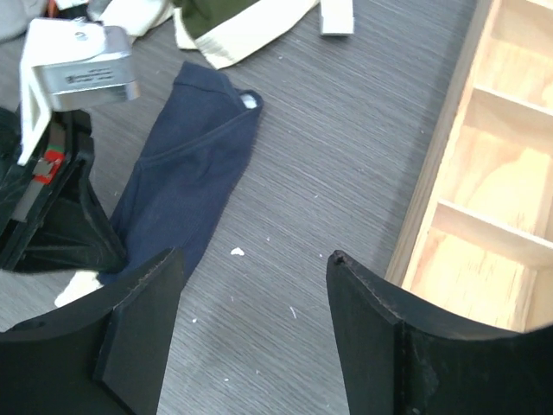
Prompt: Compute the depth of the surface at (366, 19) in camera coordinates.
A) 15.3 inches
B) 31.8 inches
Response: A) 15.3 inches

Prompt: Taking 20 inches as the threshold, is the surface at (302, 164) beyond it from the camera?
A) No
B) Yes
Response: A) No

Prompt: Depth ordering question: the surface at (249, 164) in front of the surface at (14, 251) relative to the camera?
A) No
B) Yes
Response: A) No

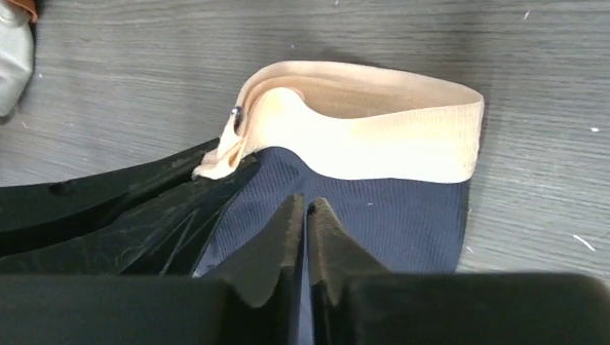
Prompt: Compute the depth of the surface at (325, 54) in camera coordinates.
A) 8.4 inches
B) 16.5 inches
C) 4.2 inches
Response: A) 8.4 inches

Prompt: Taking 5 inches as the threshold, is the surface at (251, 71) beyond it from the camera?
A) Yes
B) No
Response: A) Yes

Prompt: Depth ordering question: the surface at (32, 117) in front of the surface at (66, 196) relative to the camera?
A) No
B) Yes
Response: A) No

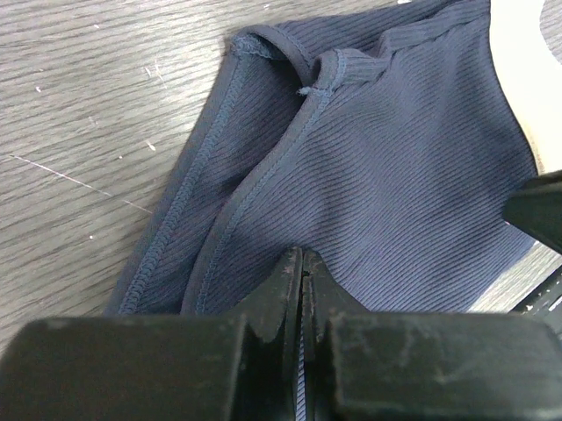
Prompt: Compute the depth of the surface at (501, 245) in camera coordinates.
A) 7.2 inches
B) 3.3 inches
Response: A) 7.2 inches

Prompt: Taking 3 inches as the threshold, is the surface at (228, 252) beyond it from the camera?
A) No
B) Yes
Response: B) Yes

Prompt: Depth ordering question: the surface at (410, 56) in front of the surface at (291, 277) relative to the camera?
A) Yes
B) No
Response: B) No

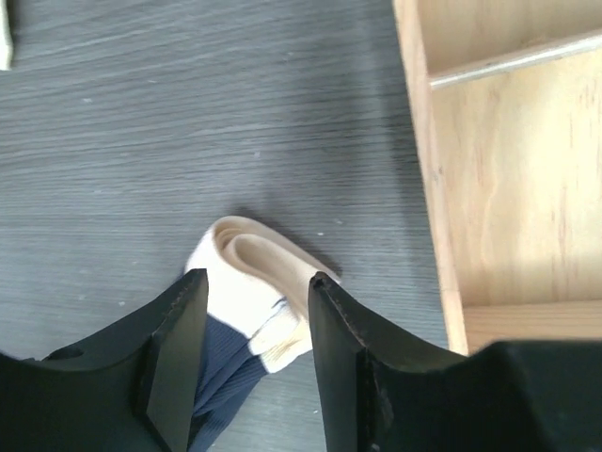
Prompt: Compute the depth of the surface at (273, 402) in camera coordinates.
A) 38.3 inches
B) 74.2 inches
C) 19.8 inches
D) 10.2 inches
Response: D) 10.2 inches

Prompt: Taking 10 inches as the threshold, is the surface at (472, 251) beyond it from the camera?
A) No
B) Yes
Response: A) No

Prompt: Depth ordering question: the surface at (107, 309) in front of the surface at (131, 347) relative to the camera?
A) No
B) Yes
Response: A) No

